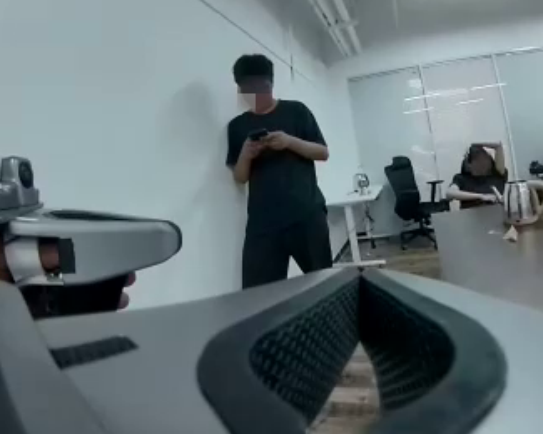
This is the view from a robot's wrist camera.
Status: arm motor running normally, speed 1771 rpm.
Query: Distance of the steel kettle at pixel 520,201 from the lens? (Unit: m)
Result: Estimated at 0.69 m.
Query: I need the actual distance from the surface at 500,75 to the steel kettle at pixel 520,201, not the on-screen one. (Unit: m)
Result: Approximately 3.08 m.
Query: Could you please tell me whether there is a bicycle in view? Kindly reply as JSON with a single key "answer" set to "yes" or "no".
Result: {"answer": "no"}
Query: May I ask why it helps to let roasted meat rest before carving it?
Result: Resting helps the meat hold on to more of its juices when it is cut.
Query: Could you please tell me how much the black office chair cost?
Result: I'm sorry, but the chair's price can't be told from the photo.
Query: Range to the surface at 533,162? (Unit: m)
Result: About 0.82 m from the camera.
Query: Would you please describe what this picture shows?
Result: Beyond a gripper in the foreground, a person in dark clothes stands against a white wall looking at a phone, while another person sits at a table on the right near a shiny metal kettle and an empty black office chair.
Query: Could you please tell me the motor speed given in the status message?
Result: The reported motor speed is 1771 rpm.
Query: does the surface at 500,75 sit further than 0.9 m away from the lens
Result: yes
